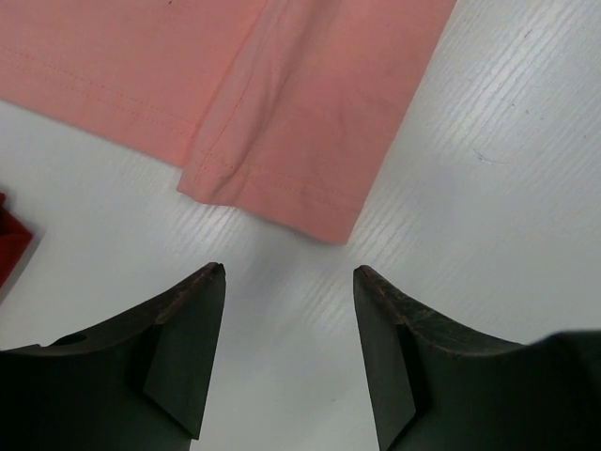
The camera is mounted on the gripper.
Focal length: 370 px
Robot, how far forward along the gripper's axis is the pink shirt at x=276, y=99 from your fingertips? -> Roughly 3.1 inches.
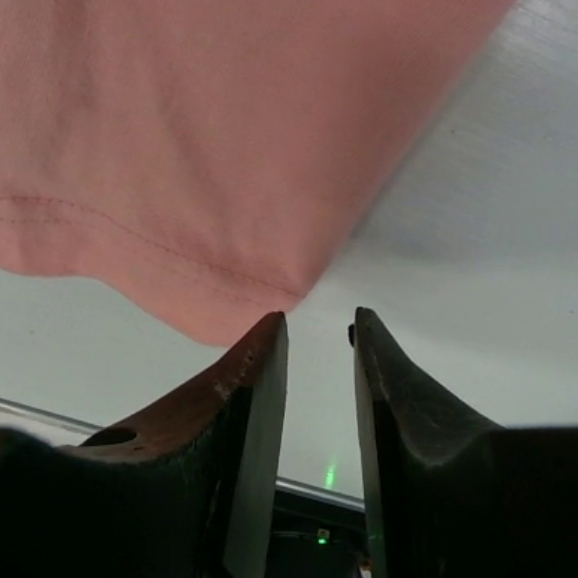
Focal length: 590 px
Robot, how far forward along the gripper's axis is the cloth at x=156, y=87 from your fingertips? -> Roughly 1.1 inches.
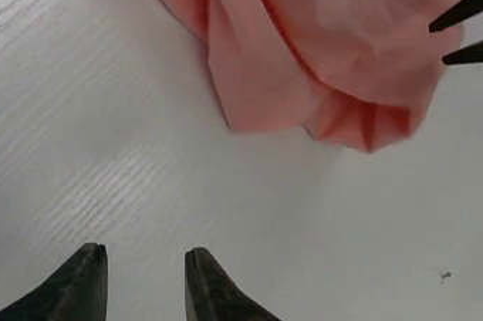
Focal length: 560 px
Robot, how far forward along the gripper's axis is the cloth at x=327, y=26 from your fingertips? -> Roughly 5.8 inches.
